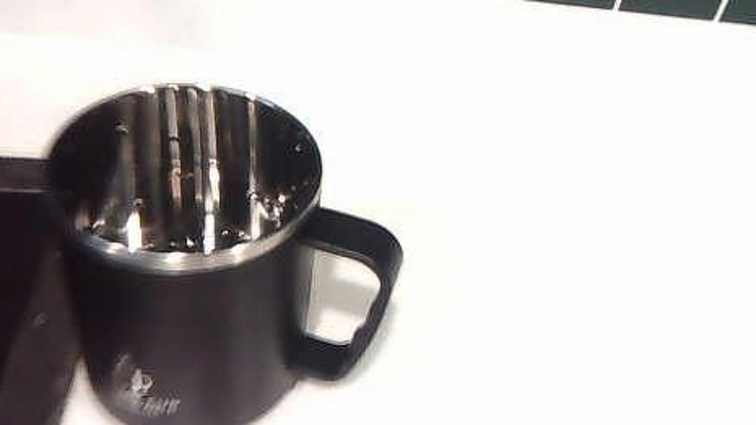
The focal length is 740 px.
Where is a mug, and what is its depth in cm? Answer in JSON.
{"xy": [182, 186], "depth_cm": 29.0}
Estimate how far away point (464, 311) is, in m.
0.356
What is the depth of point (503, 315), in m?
0.359
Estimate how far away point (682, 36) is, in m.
0.517
